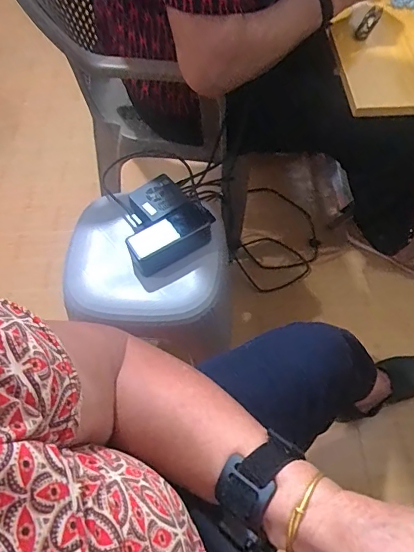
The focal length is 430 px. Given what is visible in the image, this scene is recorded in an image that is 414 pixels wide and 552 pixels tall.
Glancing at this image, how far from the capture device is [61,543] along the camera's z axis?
0.567 ft

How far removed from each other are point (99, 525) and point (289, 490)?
109 mm

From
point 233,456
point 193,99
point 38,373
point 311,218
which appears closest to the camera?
point 38,373

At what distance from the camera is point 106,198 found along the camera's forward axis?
0.72 meters

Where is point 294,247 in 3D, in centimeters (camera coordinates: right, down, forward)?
(21.3, -7.0, 104.8)

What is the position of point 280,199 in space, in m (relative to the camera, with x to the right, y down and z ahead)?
(0.186, -0.193, 1.092)

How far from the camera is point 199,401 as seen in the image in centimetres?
29.3

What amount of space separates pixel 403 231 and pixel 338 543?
0.73m

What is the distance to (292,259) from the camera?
3.364 ft

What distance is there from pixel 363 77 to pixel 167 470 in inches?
22.59

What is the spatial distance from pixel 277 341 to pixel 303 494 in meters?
0.26

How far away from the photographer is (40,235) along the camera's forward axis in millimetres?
1009

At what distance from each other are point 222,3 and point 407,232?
0.54 m

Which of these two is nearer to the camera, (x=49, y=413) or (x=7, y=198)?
(x=49, y=413)

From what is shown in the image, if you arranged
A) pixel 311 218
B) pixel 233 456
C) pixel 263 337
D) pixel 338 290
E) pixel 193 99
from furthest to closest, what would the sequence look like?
1. pixel 311 218
2. pixel 338 290
3. pixel 193 99
4. pixel 263 337
5. pixel 233 456

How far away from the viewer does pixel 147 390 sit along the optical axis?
0.960 feet

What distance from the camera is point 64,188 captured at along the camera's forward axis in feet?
3.50

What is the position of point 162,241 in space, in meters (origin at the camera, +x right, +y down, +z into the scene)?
(-0.067, -0.052, 0.641)

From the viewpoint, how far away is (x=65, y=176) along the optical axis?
1.09 m

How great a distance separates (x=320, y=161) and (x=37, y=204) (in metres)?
0.72

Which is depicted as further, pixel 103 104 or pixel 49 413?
pixel 103 104

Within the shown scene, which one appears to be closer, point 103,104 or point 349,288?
point 103,104

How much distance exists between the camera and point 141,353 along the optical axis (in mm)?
321
